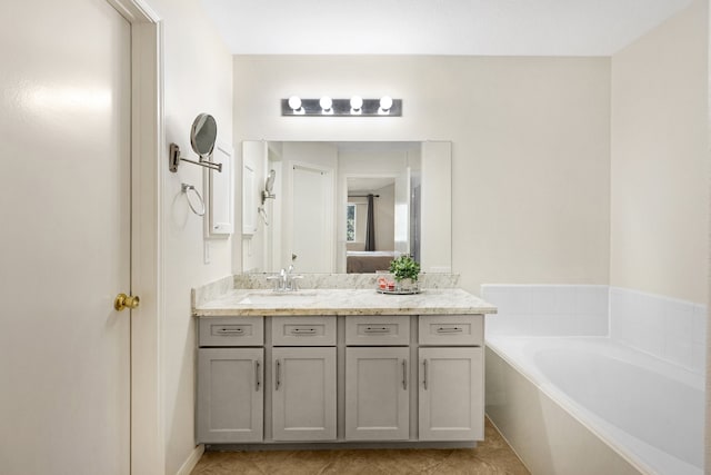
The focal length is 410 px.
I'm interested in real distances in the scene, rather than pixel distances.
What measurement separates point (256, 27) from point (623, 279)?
289 cm

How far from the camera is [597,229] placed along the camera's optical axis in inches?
114

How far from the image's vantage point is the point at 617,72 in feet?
9.27

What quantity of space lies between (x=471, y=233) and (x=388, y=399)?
51.2 inches

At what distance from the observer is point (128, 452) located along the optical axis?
169 centimetres

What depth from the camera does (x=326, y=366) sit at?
2.23 m

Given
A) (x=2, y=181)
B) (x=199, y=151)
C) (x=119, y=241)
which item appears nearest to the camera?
(x=2, y=181)

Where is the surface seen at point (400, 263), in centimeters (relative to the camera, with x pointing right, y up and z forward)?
(30, -17, 276)

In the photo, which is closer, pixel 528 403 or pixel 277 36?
pixel 528 403

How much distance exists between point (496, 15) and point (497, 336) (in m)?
2.04

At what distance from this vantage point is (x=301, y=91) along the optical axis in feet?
9.49

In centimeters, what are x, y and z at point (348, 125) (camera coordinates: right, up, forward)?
(-5, 79, 291)

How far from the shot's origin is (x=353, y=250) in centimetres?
289

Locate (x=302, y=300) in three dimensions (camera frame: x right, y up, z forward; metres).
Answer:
(-0.31, -0.37, 2.42)

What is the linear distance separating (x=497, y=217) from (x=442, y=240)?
1.38 ft

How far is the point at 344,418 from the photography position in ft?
7.34

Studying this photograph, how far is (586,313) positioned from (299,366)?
205 centimetres

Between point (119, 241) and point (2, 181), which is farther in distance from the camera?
point (119, 241)

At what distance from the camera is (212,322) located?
222 cm

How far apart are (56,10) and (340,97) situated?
1.84m

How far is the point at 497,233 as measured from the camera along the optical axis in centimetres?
291

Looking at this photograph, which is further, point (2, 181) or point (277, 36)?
point (277, 36)

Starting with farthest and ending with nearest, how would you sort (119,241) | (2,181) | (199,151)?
(199,151)
(119,241)
(2,181)
